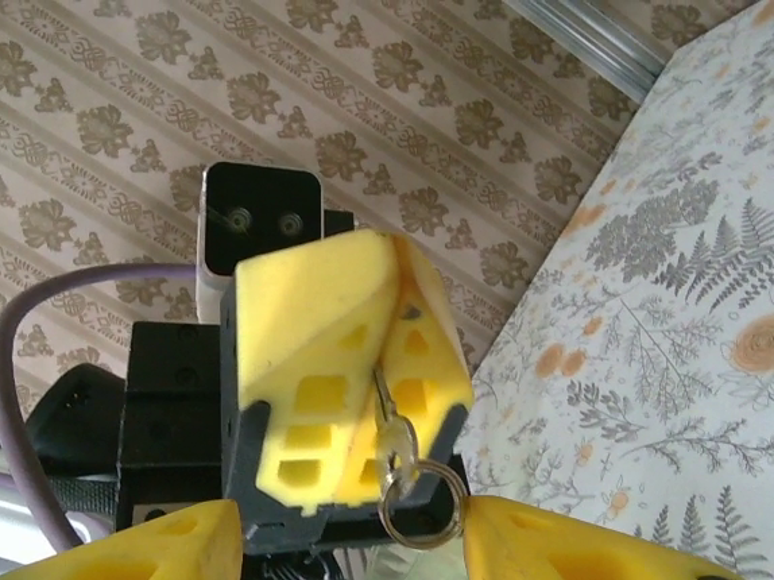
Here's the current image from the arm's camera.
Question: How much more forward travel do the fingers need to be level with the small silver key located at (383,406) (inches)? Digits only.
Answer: 0.6

